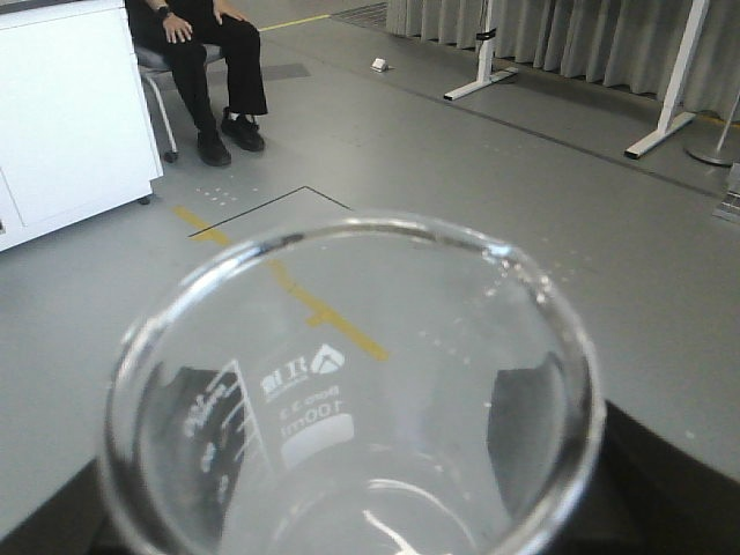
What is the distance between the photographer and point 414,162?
8.512 feet

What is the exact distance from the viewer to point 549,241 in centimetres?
208.2

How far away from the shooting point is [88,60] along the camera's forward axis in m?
1.87

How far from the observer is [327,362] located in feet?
0.39

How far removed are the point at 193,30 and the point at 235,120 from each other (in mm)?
413

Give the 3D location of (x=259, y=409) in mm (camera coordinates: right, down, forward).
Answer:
(-22, 29, 112)

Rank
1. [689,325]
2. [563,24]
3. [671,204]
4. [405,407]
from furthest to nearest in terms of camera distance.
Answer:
[563,24], [671,204], [689,325], [405,407]

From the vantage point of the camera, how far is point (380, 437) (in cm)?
12.1

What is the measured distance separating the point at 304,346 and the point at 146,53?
8.564ft

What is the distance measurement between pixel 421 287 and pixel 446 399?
2.4cm

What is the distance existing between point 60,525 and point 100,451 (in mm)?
13

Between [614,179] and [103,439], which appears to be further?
[614,179]

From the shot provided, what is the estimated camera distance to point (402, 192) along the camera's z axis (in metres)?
2.37

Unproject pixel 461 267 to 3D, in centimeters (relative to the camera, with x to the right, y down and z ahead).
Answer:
(1.8, 0.2, 11.1)

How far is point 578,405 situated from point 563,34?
12.210ft

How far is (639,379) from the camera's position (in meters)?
1.54

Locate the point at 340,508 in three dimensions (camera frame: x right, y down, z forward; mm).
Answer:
(-6, 51, 118)

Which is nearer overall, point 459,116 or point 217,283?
point 217,283

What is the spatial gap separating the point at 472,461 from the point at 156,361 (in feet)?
0.21

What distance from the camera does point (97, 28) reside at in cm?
185.0

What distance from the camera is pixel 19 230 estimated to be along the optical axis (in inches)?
76.78

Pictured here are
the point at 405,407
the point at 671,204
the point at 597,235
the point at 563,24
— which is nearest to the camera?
the point at 405,407
